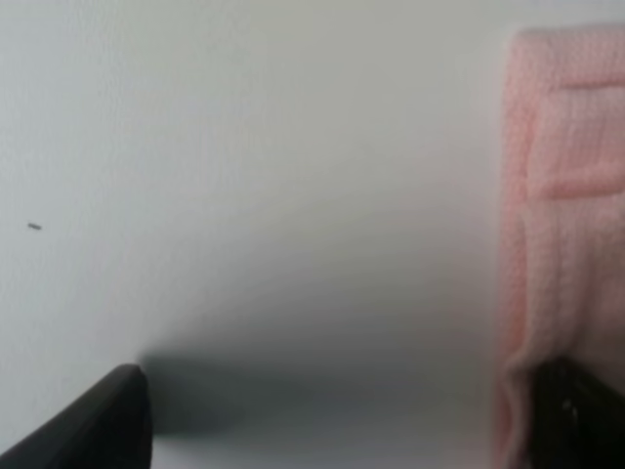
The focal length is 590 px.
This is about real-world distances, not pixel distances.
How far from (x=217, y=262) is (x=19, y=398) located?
49 mm

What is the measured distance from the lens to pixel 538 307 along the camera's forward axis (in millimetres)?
112

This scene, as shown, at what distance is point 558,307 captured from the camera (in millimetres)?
112

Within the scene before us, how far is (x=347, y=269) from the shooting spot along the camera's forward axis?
11.4 cm

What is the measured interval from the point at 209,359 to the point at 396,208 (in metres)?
0.047

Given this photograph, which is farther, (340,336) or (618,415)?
(340,336)

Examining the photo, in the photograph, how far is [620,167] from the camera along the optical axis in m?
0.108

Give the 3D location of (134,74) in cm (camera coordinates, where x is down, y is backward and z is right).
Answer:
(-2.8, -10.6, -3.1)

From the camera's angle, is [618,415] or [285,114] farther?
[285,114]

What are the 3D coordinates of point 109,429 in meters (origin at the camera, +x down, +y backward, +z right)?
(0.031, -0.095, -0.032)

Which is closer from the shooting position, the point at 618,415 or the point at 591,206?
the point at 618,415

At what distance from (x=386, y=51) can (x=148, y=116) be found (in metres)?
0.044

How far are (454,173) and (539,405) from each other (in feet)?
0.151

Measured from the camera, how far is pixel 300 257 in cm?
11.3

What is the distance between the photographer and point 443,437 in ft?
0.402

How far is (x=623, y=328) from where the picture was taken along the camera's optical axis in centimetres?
11.4

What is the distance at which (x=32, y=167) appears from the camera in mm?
109

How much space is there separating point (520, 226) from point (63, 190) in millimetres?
85

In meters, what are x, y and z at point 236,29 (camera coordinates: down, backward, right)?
(-0.035, -0.104, -0.013)

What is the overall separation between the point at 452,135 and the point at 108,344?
7.7 centimetres

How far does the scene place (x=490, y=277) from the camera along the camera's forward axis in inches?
4.52
